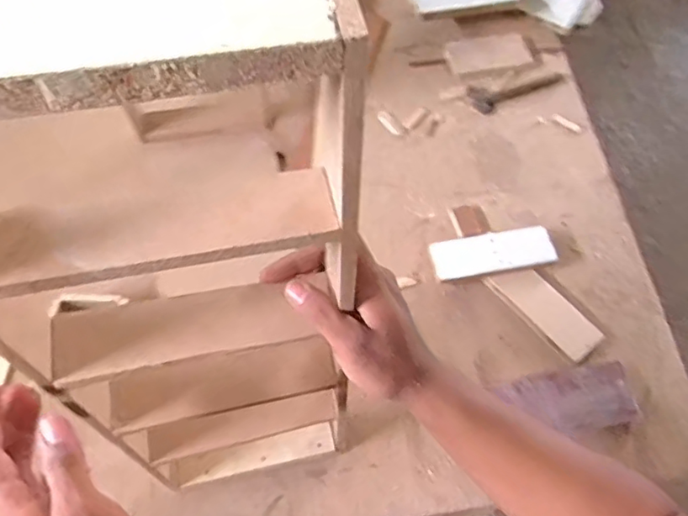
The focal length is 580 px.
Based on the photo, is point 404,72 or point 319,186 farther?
point 404,72

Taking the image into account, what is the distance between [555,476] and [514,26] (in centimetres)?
97.1

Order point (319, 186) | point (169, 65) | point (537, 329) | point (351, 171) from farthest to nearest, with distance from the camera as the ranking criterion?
point (537, 329) > point (319, 186) > point (351, 171) > point (169, 65)

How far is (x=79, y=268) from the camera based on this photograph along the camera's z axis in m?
0.31

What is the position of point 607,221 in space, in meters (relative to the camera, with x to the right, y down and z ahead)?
(0.429, -0.058, 0.921)

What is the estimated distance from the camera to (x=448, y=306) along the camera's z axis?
2.745 feet

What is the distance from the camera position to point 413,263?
0.89 meters

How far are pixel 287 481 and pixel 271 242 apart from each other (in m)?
0.49

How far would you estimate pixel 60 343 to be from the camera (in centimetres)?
40.7

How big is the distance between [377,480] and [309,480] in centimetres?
8.5

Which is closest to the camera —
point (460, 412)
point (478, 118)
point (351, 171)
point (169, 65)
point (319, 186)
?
point (169, 65)

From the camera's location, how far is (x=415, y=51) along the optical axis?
110.8 cm

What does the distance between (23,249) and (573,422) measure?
2.183 feet

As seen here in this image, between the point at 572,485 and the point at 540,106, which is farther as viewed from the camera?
the point at 540,106

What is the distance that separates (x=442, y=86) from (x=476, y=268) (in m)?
0.39

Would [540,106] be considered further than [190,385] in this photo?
Yes

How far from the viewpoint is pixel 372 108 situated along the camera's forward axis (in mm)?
1039

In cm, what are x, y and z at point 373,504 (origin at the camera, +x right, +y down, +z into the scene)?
(3.8, 31.1, 70.5)

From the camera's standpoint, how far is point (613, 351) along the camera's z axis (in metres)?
0.79

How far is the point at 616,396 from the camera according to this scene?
74.6cm

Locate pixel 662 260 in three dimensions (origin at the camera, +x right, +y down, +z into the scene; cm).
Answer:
(91.7, 0.9, 160.8)

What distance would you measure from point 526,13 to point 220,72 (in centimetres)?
109.6

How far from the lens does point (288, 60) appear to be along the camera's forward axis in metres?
0.22
